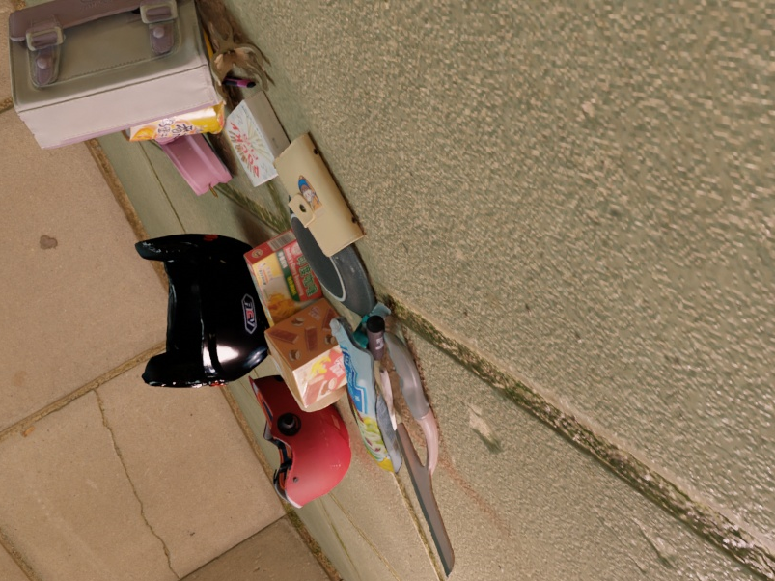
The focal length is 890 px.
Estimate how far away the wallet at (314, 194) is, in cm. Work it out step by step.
Opposite edges: (286, 147), (342, 250)
Actual size: about 11.8 cm
Apparent size = sqrt((342 - 286)^2 + (250 - 147)^2) = 117 px
Distance from the camera = focal length * actual size / apparent size = 890 * 11.8 / 117 = 89.8 cm
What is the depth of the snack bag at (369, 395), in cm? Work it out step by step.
Opposite edges: (343, 318), (388, 470)
Actual size: about 18.7 cm
Apparent size = sqrt((388 - 343)^2 + (470 - 318)^2) = 159 px
Distance from the camera = focal length * actual size / apparent size = 890 * 18.7 / 159 = 104.7 cm
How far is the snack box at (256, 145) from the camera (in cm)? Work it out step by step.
Opposite edges: (239, 102), (276, 177)
Actual size: about 9.3 cm
Apparent size = sqrt((276 - 239)^2 + (177 - 102)^2) = 84 px
Distance from the camera = focal length * actual size / apparent size = 890 * 9.3 / 84 = 98.5 cm
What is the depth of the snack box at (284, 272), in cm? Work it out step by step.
Opposite edges: (263, 243), (298, 311)
Actual size: about 9.8 cm
Apparent size = sqrt((298 - 263)^2 + (311 - 243)^2) = 76 px
Distance from the camera = focal length * actual size / apparent size = 890 * 9.8 / 76 = 114.8 cm
